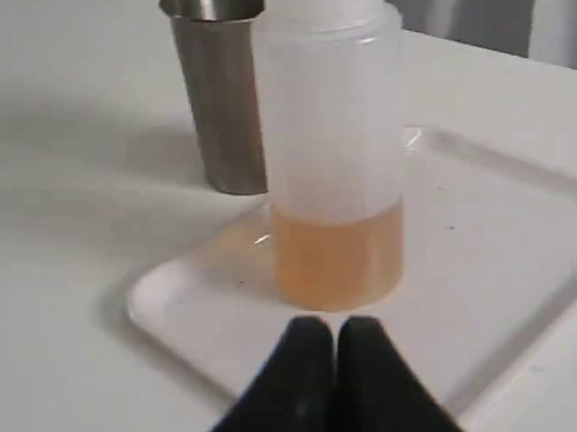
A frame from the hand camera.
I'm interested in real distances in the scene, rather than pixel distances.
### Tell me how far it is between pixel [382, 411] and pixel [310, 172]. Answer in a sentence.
The real-world distance between pixel [382, 411] and pixel [310, 172] is approximately 27.6 cm.

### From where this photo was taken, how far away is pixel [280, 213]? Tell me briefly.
In camera coordinates, pixel [280, 213] has a depth of 38.9 cm.

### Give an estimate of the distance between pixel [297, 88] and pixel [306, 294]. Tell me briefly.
The Euclidean distance from pixel [297, 88] to pixel [306, 294] measures 11.5 cm.

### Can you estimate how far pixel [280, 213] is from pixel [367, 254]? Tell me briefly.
The distance of pixel [367, 254] from pixel [280, 213] is about 4.7 cm.

